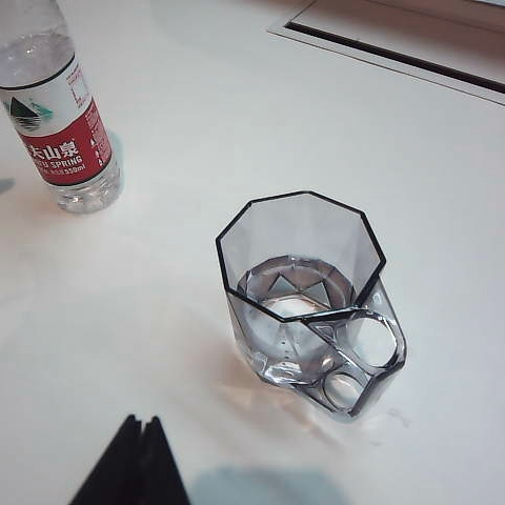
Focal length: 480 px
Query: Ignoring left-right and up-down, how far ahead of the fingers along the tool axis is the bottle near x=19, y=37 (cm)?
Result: 24 cm
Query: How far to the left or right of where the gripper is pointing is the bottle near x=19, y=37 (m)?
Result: 0.09 m left
